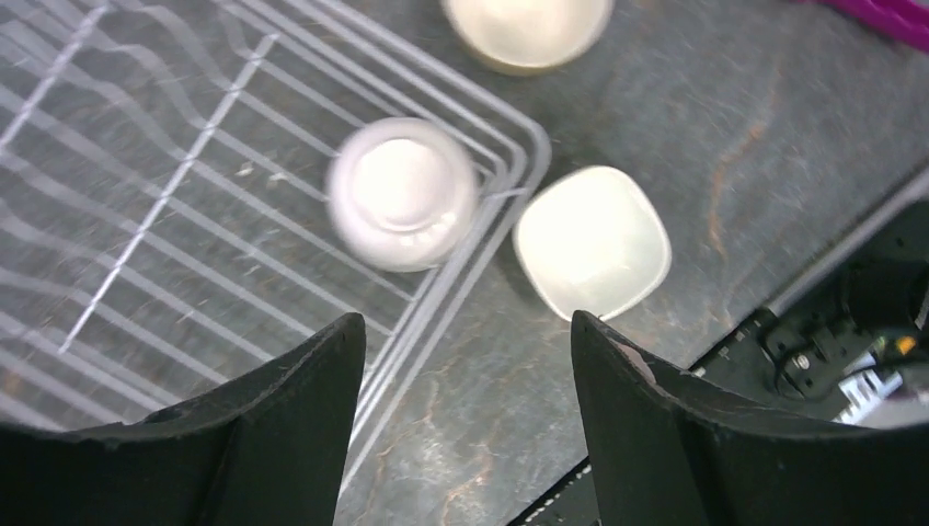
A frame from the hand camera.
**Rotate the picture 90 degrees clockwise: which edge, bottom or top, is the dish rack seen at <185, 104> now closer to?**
Top.

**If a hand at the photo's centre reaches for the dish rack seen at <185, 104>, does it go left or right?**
Left.

